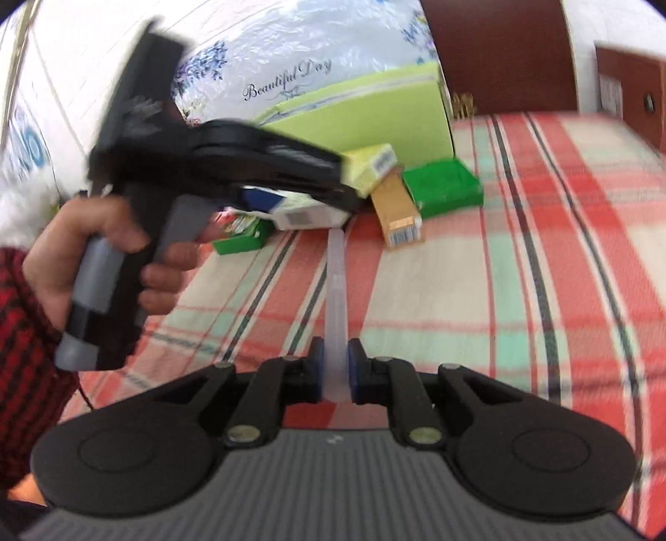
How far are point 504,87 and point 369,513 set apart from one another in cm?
48.5

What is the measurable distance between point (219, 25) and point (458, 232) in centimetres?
53.3

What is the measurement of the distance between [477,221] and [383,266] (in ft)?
0.283

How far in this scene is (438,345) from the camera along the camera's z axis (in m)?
0.163

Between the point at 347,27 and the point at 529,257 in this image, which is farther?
the point at 347,27

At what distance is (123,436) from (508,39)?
0.509 metres

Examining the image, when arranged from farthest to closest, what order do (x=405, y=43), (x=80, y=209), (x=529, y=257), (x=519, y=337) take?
(x=405, y=43), (x=529, y=257), (x=519, y=337), (x=80, y=209)

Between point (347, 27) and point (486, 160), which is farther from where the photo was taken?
point (347, 27)

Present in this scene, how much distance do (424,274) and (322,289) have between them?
75 mm

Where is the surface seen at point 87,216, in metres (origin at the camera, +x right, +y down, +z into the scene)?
(-0.116, -0.026, 0.109)

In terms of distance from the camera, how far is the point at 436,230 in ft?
0.772

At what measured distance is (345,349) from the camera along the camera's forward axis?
0.128m

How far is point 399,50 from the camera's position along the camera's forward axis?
35.0cm

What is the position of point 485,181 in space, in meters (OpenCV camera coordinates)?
(0.142, -0.085, 0.259)

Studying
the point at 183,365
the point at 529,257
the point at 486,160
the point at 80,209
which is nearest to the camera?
the point at 80,209

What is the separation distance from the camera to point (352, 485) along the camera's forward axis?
0.043 meters

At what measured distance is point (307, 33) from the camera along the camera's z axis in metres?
0.364

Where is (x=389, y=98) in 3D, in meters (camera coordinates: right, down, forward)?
(0.054, -0.171, 0.269)

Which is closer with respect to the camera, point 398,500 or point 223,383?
point 398,500

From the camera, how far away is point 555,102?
12.40 inches

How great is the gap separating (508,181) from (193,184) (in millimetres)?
260

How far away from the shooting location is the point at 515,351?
140 mm

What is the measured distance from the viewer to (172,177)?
0.129 meters
